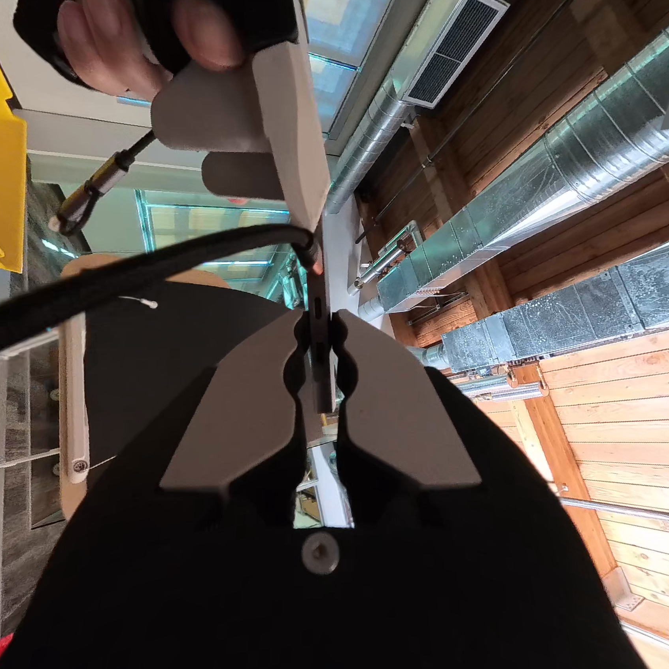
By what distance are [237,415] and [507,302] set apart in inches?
113.45

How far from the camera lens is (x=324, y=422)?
4519 mm

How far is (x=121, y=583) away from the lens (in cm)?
4.6

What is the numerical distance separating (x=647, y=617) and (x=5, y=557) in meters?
3.747

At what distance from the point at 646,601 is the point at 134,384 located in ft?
10.707

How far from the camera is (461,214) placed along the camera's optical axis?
6.936 feet

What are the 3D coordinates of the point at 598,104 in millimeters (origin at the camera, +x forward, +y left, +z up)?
(1421, -1154, 1004)

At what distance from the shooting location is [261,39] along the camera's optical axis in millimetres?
92

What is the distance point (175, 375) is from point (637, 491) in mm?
2858

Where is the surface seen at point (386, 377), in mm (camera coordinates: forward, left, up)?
(92, -15, -13)

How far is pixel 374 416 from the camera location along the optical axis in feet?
0.261

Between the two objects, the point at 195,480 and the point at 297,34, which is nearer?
the point at 195,480

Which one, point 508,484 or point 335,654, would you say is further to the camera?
point 508,484

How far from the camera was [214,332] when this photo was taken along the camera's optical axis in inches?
19.89

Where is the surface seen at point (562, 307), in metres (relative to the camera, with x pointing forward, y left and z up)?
(1.736, -1.210, 0.143)

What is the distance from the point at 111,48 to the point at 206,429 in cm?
14.8

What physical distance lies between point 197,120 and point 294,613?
13.4 centimetres

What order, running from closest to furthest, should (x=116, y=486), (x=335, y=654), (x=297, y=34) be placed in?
(x=335, y=654) → (x=116, y=486) → (x=297, y=34)

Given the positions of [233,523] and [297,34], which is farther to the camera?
[297,34]

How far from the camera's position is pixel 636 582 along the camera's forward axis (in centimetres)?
215.7

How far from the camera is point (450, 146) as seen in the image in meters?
2.963

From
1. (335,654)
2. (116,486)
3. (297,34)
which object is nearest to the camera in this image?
(335,654)

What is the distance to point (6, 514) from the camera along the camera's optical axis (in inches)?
69.82
